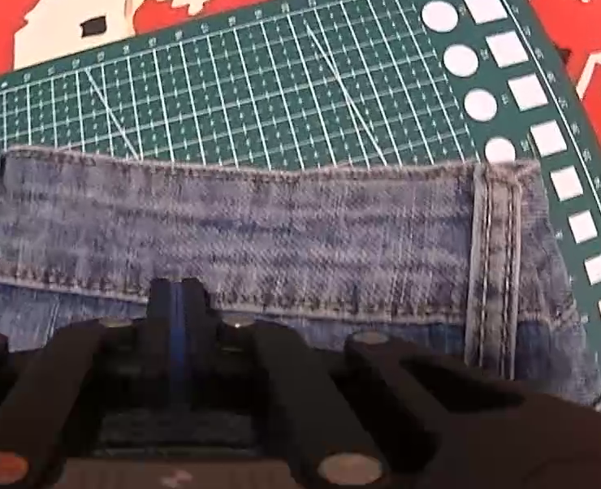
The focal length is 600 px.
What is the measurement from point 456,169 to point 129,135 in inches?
4.16

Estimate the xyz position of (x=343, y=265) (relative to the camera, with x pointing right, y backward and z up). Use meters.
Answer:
(0.011, -0.154, -0.005)

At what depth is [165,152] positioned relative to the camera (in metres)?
0.189

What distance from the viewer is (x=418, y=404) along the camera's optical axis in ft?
0.232

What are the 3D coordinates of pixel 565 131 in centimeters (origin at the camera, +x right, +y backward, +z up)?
(8.9, -18.3, 3.3)

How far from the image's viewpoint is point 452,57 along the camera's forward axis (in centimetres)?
19.2

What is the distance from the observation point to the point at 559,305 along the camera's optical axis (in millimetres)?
154

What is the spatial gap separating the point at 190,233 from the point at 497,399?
106 mm

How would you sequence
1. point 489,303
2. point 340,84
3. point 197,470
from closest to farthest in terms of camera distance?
1. point 197,470
2. point 489,303
3. point 340,84

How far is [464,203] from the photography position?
0.152 metres

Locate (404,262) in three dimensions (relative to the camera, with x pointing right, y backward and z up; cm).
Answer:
(2.7, -15.2, -0.5)

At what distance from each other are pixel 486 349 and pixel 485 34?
11.1 cm

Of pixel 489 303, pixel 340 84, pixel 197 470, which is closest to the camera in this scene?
pixel 197 470

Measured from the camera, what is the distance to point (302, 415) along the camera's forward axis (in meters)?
0.067

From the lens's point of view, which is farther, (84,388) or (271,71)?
(271,71)

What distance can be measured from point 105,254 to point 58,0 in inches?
4.74

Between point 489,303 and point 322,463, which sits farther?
point 489,303

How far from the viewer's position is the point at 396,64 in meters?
0.193

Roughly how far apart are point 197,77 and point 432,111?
7.9 cm

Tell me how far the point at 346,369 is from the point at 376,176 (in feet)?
0.281

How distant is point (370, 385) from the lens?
3.10 inches

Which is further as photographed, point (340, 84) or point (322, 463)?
point (340, 84)

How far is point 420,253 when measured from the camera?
0.498ft
